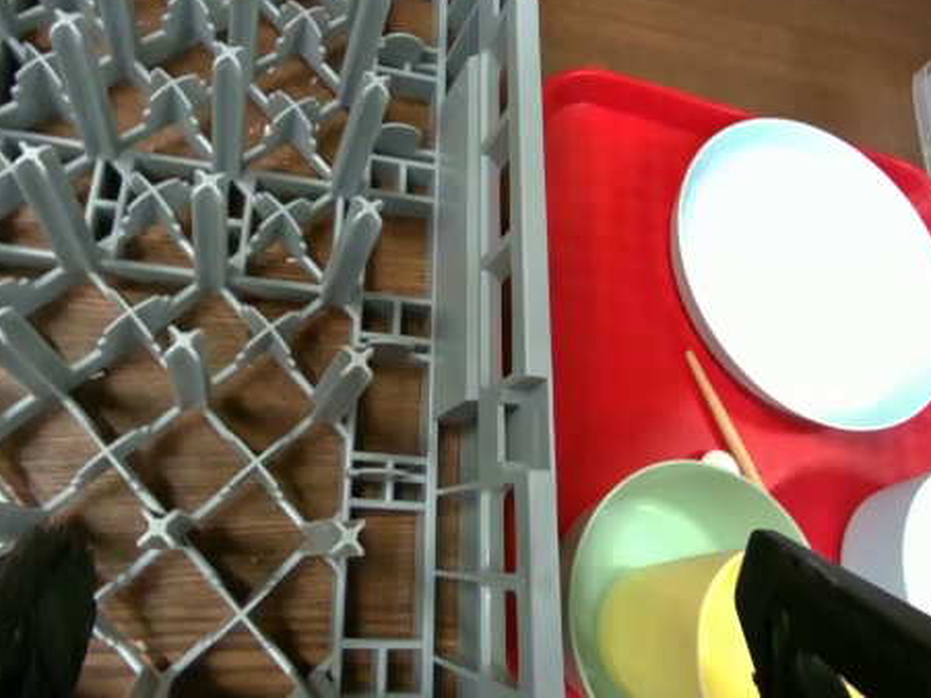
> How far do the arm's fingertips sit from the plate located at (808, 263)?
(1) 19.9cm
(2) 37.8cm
2
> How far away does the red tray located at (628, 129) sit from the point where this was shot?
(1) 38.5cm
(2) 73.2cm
1
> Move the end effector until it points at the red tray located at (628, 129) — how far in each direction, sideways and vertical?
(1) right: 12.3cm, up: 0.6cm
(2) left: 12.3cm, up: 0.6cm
1
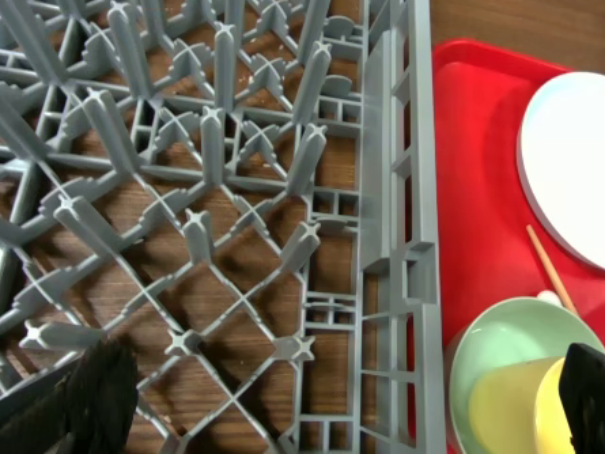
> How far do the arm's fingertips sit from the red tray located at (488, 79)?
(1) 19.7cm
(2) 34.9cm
2
